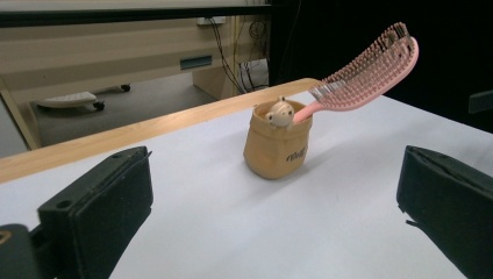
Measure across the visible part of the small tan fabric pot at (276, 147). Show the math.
Actual size ≈ 7.7 cm
Edges: (248, 135), (307, 148)
Apparent size = √((307 − 248)² + (148 − 135)²) = 60 px
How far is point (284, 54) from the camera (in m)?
1.501
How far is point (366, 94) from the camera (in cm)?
27.1
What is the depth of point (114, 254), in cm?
6.8
